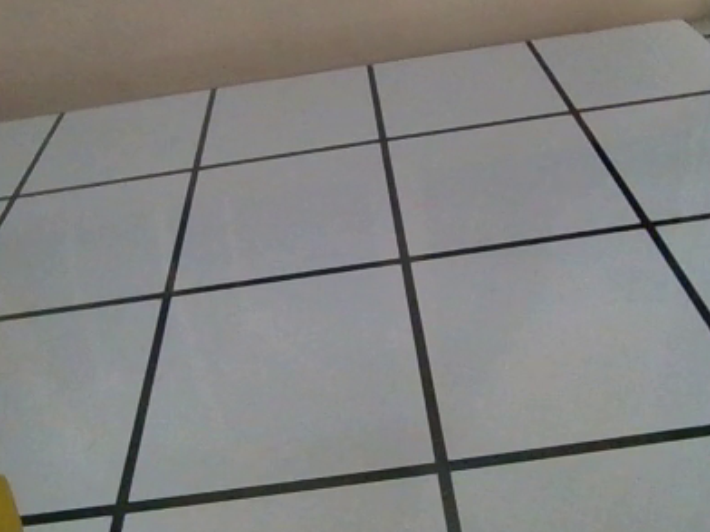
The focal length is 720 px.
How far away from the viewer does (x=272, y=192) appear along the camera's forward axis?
1.143 ft

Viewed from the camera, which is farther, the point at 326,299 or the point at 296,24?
the point at 296,24

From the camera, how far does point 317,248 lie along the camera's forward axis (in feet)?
1.013

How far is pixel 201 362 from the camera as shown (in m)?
0.266

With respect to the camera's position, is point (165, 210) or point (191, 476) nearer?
point (191, 476)

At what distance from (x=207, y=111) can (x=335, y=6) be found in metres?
0.109

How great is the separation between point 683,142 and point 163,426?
0.263m

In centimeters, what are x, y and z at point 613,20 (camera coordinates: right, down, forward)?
(17.2, -16.3, 47.1)

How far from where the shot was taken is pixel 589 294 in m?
0.266

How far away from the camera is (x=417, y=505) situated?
0.209 meters

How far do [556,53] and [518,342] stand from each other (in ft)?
0.790

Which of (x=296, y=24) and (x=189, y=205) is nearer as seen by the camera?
(x=189, y=205)

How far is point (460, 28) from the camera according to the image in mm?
467

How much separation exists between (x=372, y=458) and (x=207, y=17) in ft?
1.093

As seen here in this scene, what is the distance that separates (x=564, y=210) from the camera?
30.7 cm

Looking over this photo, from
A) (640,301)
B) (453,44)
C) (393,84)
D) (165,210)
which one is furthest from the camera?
(453,44)

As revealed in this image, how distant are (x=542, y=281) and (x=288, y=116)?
0.195 metres

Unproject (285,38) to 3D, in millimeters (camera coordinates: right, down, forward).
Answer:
(-46, -149, 464)

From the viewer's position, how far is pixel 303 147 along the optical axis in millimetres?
379

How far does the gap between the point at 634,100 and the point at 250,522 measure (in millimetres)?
288

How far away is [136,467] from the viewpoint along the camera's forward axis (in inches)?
9.15

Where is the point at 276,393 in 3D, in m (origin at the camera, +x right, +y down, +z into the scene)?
(-0.027, 0.044, 0.249)

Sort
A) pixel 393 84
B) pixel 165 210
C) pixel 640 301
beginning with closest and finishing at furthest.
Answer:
1. pixel 640 301
2. pixel 165 210
3. pixel 393 84
